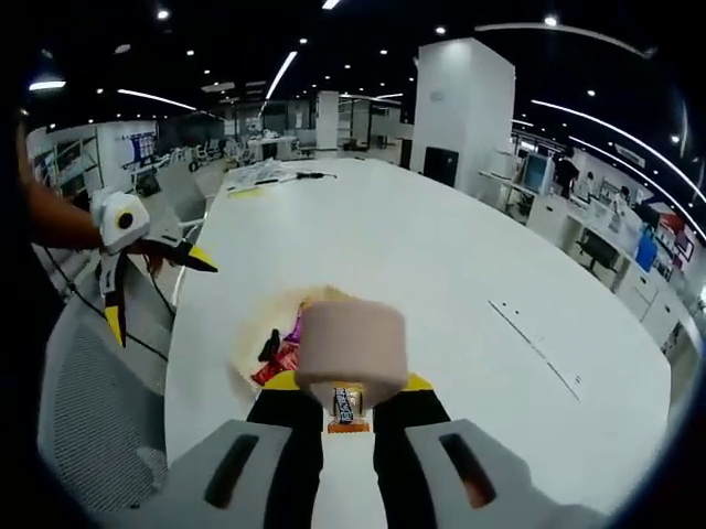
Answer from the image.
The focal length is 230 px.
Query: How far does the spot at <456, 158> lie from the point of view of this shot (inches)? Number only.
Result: 93
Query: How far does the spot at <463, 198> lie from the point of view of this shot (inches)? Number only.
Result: 40
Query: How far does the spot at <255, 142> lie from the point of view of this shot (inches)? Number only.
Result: 180
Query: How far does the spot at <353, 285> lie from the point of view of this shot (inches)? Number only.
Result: 17
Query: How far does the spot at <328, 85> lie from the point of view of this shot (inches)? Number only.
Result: 198
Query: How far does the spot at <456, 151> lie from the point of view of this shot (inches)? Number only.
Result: 94
